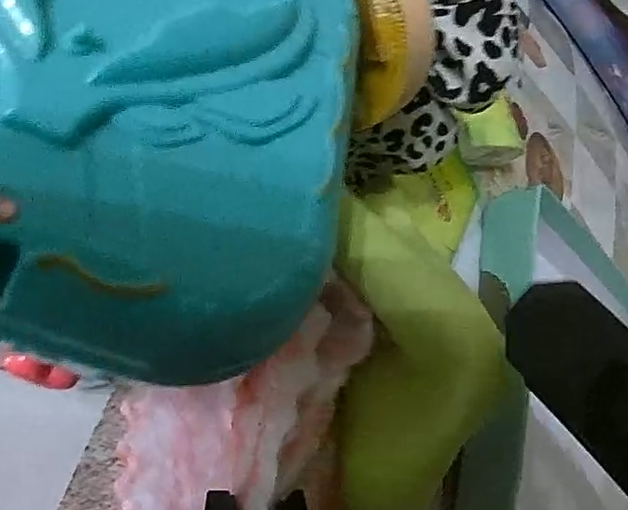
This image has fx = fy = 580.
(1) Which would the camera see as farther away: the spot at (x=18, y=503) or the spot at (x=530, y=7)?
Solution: the spot at (x=530, y=7)
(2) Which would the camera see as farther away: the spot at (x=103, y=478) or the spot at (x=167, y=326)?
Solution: the spot at (x=103, y=478)
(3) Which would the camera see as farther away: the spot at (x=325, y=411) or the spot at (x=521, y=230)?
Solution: the spot at (x=521, y=230)
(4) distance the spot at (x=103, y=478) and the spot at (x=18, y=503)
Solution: 22mm
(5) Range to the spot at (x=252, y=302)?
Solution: 61mm
